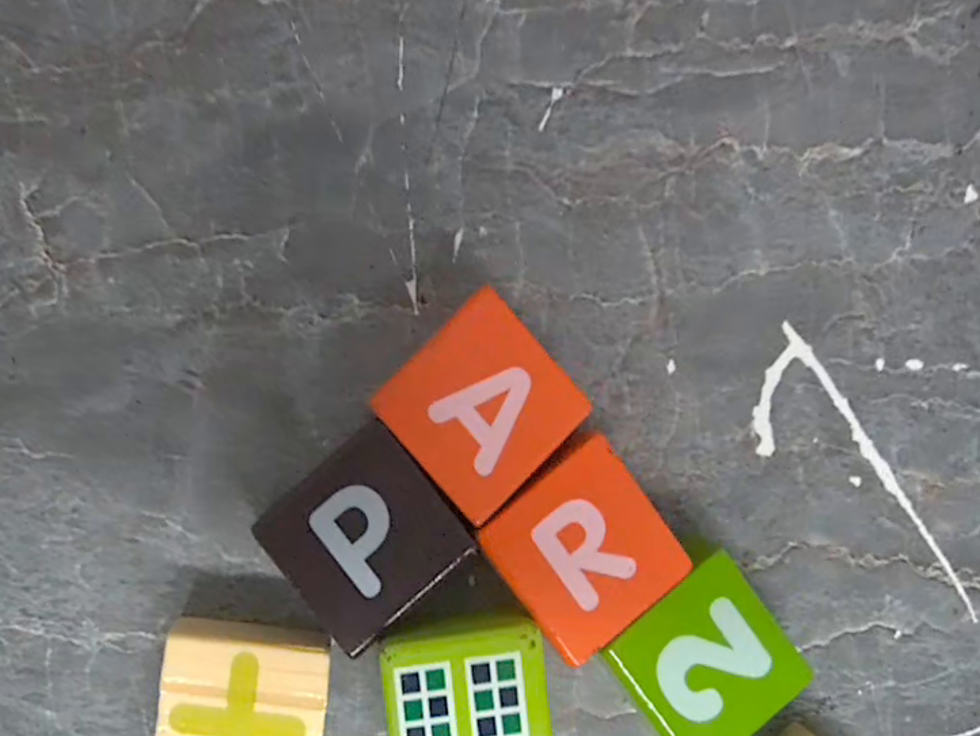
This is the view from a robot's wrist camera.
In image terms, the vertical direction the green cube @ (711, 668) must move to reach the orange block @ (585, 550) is up.
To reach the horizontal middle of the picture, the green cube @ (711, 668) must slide left.
